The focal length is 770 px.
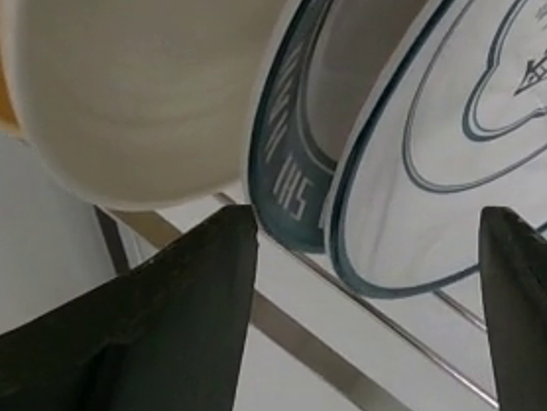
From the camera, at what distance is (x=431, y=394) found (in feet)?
1.229

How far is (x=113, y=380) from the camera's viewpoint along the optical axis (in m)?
0.082

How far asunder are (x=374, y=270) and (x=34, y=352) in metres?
0.130

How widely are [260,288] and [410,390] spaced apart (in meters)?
0.090

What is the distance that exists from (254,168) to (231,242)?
0.026 metres

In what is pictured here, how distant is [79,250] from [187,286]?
393mm

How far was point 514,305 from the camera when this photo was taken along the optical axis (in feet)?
0.331

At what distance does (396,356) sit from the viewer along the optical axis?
376mm

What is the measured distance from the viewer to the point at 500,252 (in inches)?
4.49

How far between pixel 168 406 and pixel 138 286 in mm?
16

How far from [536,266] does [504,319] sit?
0.035ft

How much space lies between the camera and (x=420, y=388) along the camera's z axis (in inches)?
14.81

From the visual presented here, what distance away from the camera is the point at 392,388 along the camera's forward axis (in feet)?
1.261

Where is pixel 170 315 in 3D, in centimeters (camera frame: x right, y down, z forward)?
(-1.2, 1.4, 10.1)

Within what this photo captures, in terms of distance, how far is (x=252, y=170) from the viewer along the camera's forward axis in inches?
6.15

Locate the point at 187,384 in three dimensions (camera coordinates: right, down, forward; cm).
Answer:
(-1.1, 2.4, 10.8)

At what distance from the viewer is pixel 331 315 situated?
1.263ft

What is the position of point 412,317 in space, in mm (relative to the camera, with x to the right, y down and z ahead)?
(66, 53, 362)
